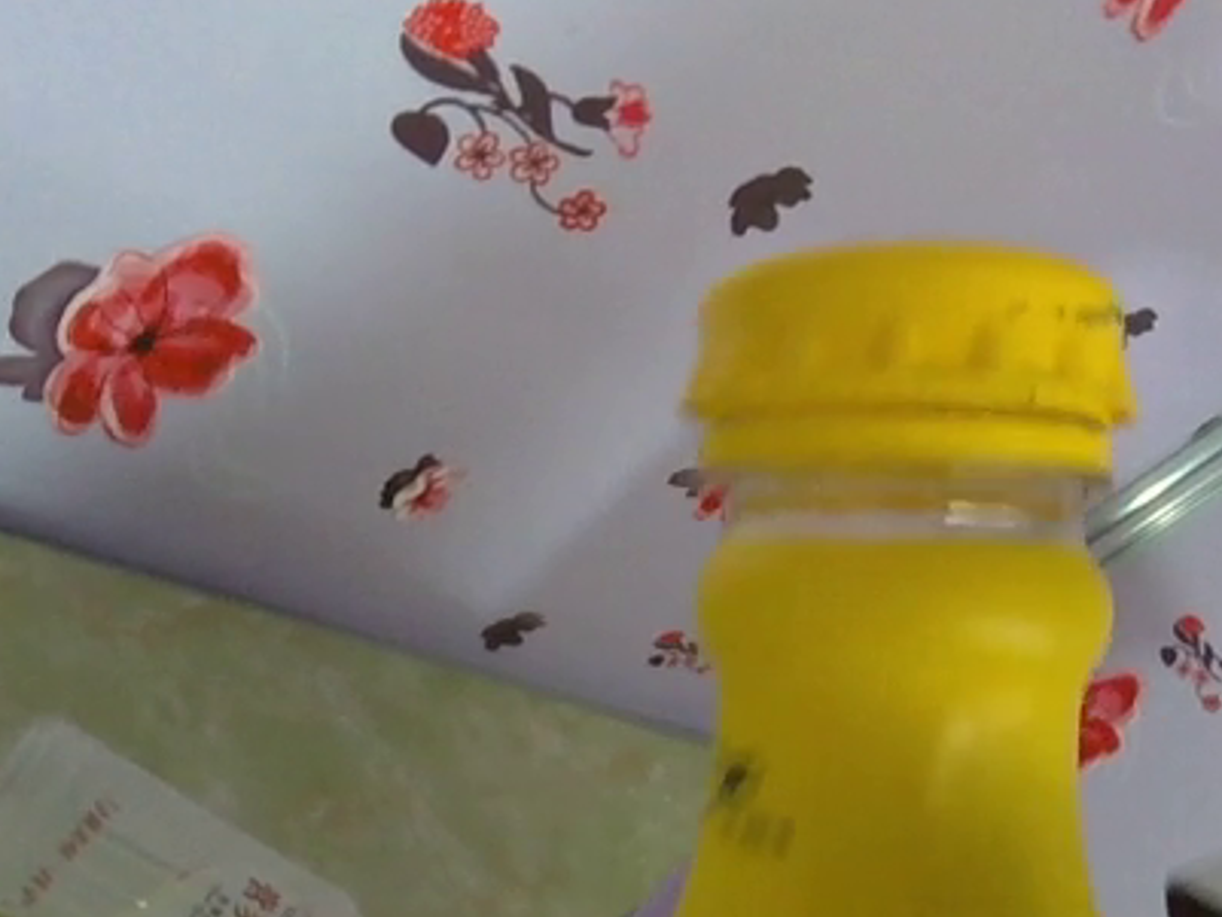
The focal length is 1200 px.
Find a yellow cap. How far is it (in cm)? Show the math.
Pixel: (900, 351)
Endpoints: (908, 463), (913, 243)
Span in pixels = √((913 − 908)² + (463 − 243)²) = 220 px
True span ≈ 1.9 cm
Distance from the camera = focal length × true span ÷ span in pixels = 1200 × 1.9 ÷ 220 = 10.4 cm
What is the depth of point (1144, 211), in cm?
63.9
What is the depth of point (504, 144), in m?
0.483
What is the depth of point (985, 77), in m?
0.539
